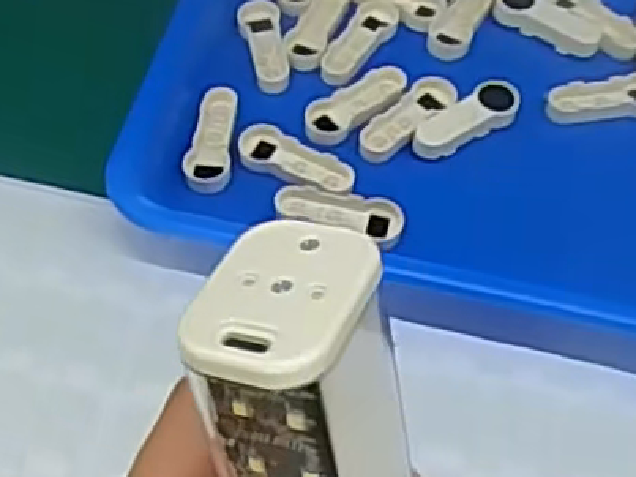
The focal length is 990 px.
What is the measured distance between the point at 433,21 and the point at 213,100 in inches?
4.36

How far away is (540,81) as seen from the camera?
1.458ft

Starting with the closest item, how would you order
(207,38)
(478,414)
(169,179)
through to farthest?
(478,414) < (169,179) < (207,38)

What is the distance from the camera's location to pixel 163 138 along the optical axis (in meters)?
0.398

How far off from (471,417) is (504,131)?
0.132m

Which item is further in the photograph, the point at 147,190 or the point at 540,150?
the point at 540,150

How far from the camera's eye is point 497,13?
18.12 inches

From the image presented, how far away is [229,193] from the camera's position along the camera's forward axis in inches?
15.90

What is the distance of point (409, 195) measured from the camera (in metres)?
0.407

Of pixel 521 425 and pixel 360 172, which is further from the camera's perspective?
pixel 360 172

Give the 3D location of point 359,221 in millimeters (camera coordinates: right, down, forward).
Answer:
(16, -7, 398)

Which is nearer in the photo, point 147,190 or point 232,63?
point 147,190

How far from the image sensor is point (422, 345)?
0.373 metres

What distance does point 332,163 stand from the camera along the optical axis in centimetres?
40.7

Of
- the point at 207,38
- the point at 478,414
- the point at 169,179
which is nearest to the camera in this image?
the point at 478,414

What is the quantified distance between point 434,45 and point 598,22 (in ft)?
0.244

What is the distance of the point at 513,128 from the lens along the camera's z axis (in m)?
0.427

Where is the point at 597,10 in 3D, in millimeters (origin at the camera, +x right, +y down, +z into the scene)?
(127, -104, 460)

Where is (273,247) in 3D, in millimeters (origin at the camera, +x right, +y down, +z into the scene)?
(-8, 2, 188)

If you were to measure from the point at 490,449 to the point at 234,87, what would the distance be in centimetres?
18.6

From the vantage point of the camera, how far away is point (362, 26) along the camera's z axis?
0.452 m

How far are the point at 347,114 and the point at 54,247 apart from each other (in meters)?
0.135

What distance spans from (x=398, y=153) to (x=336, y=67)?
0.052m
